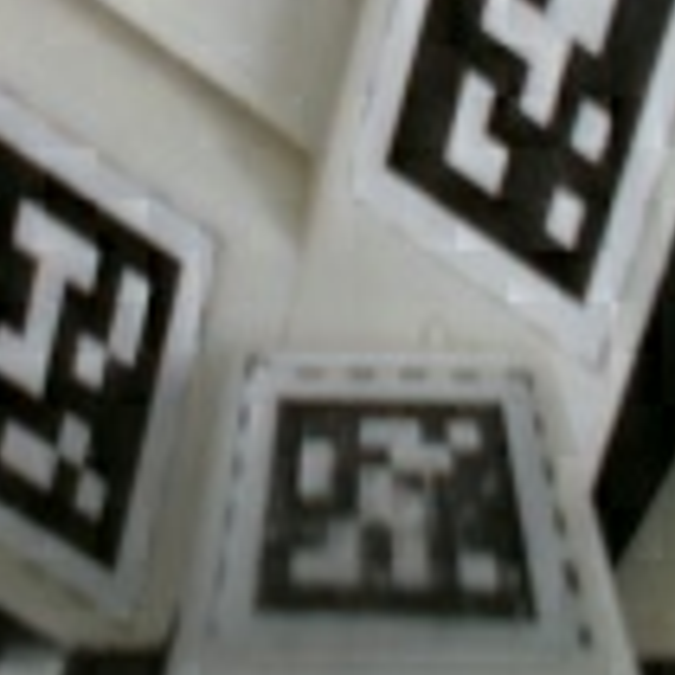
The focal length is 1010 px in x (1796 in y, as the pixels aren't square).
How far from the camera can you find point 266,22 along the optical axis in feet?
0.309

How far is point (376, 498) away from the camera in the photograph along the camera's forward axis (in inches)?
2.89

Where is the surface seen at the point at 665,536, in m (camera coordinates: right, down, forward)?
(0.064, 0.022, 0.203)

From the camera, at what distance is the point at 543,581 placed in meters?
0.068

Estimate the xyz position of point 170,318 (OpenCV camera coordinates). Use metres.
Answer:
(-0.015, -0.001, 0.093)

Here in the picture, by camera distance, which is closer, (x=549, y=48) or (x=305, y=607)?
(x=305, y=607)

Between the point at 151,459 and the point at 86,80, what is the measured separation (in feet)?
0.069

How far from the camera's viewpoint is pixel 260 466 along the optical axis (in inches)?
2.98

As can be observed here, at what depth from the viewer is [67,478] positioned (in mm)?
96

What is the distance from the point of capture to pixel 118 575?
9.9 cm

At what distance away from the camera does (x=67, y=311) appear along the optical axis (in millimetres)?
92

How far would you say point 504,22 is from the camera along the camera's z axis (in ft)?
0.282

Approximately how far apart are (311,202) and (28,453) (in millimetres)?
30

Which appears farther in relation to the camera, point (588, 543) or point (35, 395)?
point (35, 395)

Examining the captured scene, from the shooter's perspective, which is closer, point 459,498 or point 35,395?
point 459,498

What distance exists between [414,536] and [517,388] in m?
0.022

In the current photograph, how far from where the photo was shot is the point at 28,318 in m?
0.092

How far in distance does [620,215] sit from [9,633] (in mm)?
163

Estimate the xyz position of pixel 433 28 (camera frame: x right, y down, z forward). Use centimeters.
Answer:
(0.8, -1.5, 8.6)
